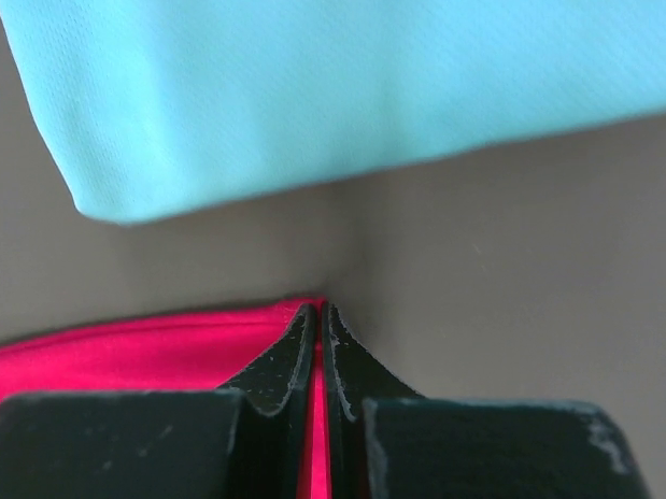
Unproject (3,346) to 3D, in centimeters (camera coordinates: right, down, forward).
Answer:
(-14.3, 4.2, 17.9)

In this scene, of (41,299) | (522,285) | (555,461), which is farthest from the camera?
(41,299)

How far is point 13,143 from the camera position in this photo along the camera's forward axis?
6.19 inches

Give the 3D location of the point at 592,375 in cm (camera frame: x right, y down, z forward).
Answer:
(9.4, 4.6, 15.1)

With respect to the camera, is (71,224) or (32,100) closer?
(32,100)

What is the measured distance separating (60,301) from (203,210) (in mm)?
76

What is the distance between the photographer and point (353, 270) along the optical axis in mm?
153

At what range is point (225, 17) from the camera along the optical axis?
12.1cm

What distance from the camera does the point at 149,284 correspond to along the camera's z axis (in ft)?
0.54

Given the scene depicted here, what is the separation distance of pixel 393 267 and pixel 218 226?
0.214 feet

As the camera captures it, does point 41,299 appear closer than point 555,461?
No

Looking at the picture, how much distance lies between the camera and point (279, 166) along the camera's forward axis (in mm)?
127

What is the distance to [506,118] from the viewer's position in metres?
0.11

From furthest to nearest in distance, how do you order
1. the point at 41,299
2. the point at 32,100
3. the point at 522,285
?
the point at 41,299 → the point at 522,285 → the point at 32,100

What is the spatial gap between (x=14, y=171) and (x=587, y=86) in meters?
0.19

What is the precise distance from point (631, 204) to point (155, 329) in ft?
0.58

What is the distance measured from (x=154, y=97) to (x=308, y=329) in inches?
3.37

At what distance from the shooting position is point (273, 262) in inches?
6.14

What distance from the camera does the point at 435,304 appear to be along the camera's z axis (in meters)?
0.15

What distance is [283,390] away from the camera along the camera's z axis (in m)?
0.07

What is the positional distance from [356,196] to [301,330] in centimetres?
5.5

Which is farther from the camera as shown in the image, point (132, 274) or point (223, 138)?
point (132, 274)

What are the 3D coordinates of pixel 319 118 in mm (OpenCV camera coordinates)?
(-4, -38, 124)
